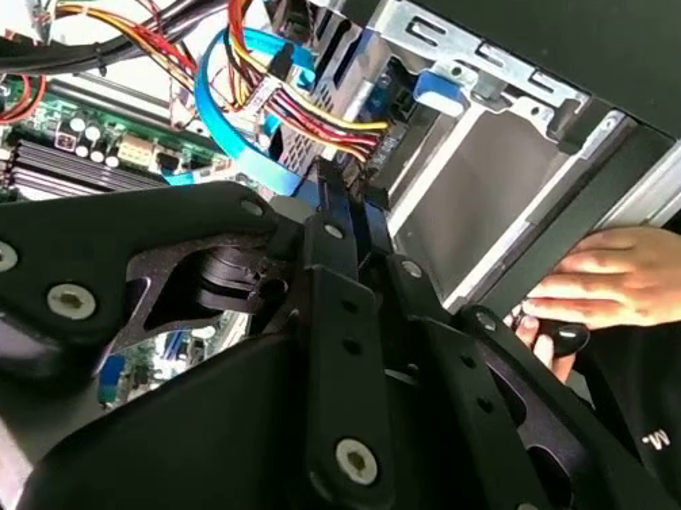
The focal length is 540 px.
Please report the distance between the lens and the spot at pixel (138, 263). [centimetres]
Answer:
8.3 centimetres.
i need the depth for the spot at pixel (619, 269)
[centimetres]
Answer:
44.4 centimetres.
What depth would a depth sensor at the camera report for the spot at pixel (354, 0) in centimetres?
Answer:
14.8 centimetres.
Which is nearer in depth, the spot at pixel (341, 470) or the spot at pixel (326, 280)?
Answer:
The spot at pixel (341, 470).
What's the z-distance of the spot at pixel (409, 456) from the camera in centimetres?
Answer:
8.0 centimetres.
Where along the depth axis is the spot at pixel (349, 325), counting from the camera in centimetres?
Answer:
8.8 centimetres.
